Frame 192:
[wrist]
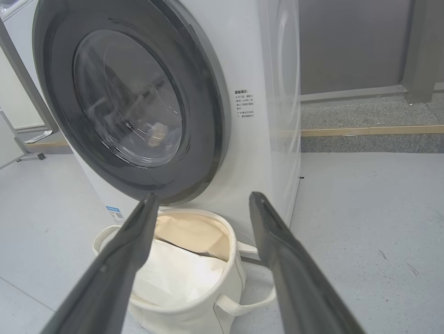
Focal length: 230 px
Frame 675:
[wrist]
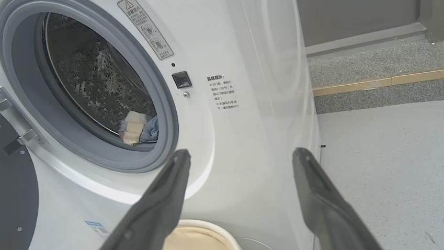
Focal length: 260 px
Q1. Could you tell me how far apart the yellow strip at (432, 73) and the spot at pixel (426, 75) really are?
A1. 1.7 cm

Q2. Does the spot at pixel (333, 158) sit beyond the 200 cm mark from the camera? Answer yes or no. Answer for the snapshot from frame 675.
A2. no

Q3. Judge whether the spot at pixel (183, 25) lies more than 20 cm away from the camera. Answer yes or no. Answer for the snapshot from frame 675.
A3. yes

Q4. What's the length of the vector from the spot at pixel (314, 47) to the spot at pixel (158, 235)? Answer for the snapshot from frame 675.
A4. 120.7 cm

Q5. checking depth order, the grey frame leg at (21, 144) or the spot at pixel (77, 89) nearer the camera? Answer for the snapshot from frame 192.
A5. the spot at pixel (77, 89)

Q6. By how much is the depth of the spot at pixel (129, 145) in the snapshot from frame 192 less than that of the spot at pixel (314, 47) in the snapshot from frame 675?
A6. 52.5 cm

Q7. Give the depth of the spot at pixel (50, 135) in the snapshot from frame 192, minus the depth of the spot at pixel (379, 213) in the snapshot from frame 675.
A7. 145.1 cm

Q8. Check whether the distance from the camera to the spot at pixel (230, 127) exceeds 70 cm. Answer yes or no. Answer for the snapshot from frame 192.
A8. no

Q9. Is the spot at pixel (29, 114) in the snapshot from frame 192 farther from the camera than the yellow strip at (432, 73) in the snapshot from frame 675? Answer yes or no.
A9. yes

